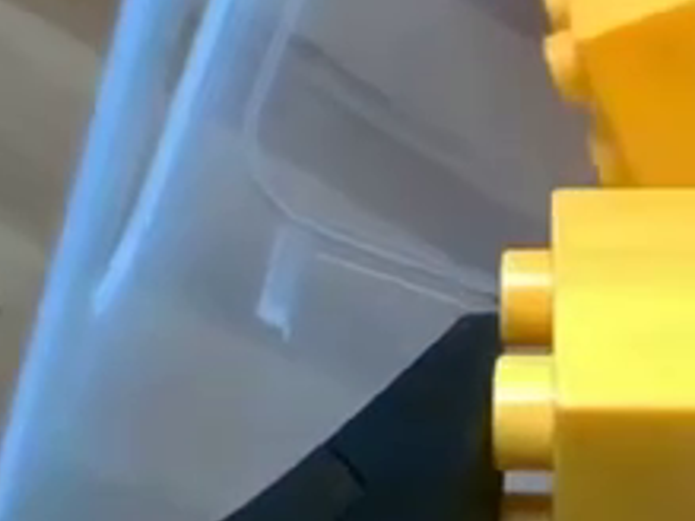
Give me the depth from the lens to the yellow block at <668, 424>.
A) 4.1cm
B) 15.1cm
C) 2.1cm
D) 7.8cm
D) 7.8cm
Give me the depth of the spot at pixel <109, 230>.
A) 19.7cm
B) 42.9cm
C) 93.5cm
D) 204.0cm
A) 19.7cm
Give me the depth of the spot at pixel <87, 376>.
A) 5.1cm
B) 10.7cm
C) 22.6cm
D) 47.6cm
C) 22.6cm
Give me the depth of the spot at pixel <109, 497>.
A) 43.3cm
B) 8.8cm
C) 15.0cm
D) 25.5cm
D) 25.5cm
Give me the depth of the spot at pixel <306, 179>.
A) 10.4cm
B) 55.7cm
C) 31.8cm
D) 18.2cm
D) 18.2cm
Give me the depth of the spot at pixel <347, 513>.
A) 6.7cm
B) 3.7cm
A) 6.7cm
